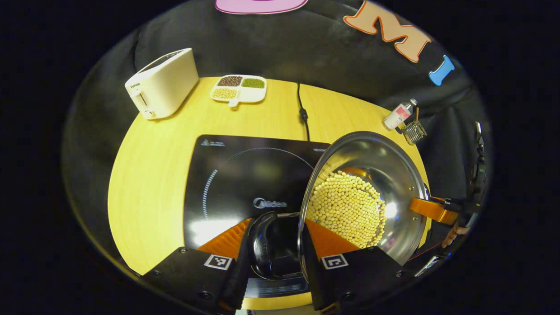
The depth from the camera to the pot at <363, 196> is 0.197 meters.
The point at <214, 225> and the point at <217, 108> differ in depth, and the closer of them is the point at <214, 225>.
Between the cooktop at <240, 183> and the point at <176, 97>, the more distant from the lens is the point at <176, 97>.
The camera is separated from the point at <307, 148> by 0.261 meters.
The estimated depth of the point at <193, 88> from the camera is 0.342 meters.
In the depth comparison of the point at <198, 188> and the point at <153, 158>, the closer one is the point at <198, 188>.
